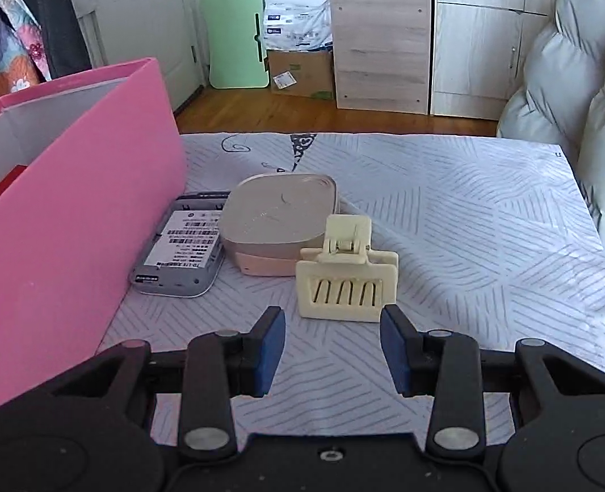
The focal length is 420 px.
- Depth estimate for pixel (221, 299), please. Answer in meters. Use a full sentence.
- The z-distance from the camera to pixel (221, 299) is 0.243 m.
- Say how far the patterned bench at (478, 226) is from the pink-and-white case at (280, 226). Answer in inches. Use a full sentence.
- The pink-and-white case at (280, 226) lies at a distance from the patterned bench at (478, 226) of about 5.0 in.
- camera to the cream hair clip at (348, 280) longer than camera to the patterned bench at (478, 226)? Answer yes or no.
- No
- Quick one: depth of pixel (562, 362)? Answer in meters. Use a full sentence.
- In this image, the depth of pixel (562, 362) is roughly 0.076 m.
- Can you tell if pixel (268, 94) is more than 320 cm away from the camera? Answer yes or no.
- No
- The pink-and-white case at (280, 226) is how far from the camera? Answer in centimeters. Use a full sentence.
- The z-distance from the camera to the pink-and-white case at (280, 226) is 24.4 cm.
